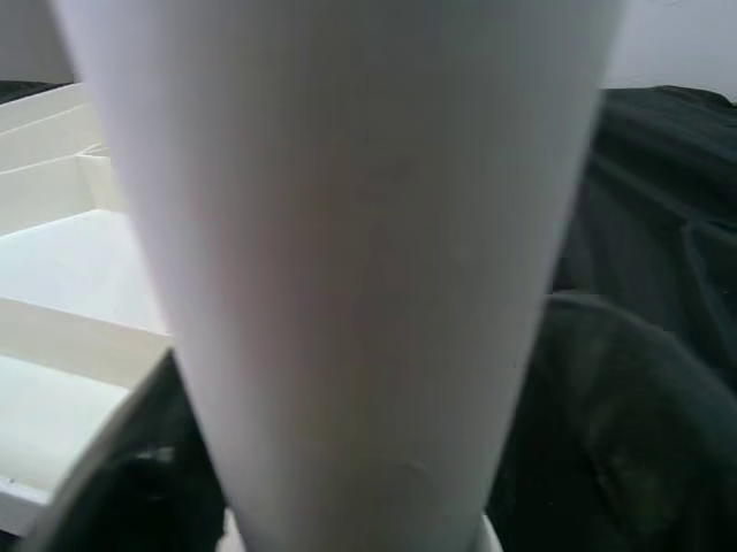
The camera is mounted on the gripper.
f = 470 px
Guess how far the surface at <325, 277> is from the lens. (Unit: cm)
4.9 centimetres

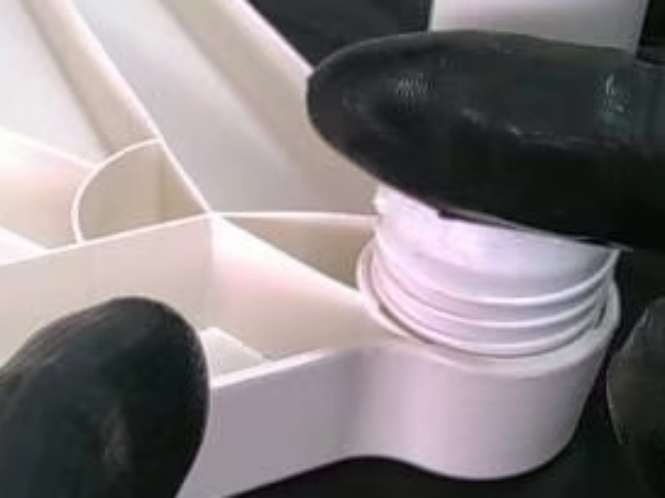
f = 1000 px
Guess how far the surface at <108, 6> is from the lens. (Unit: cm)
22.5 centimetres

